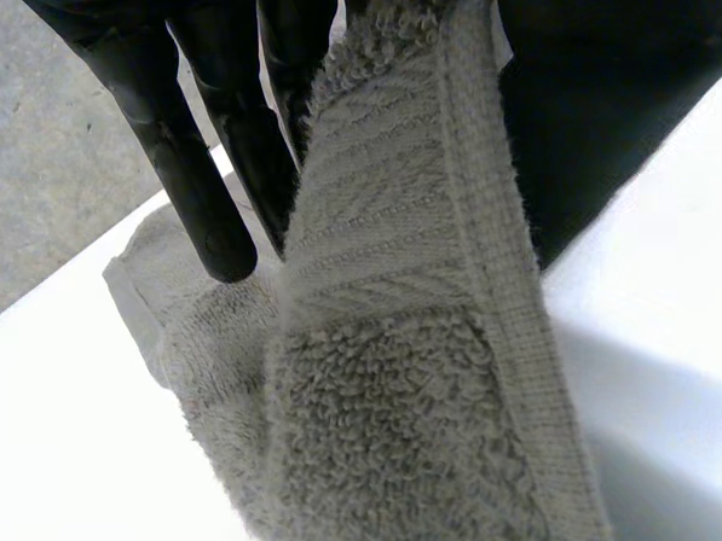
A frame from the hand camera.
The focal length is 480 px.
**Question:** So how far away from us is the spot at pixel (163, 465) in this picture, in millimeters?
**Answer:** around 272 millimeters

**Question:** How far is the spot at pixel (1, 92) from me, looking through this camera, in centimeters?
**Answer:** around 48.8 centimeters

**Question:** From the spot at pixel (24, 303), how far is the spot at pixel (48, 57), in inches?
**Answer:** around 10.3 inches

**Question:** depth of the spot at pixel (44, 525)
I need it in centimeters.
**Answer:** around 27.6 centimeters

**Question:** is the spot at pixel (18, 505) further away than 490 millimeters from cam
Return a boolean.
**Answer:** false

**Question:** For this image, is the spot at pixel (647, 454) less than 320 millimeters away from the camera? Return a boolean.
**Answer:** true

